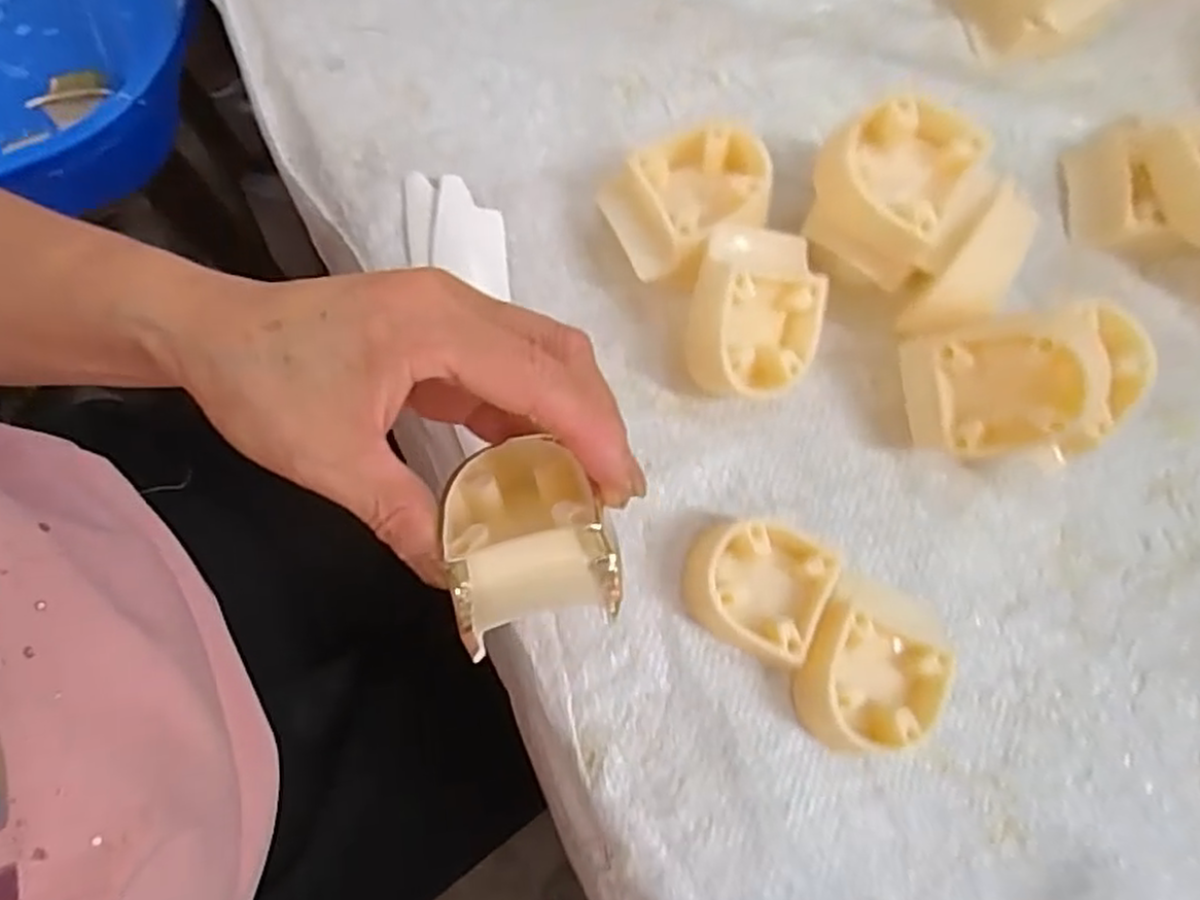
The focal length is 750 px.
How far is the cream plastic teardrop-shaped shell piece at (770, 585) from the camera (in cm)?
28.6
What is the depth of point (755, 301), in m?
0.271
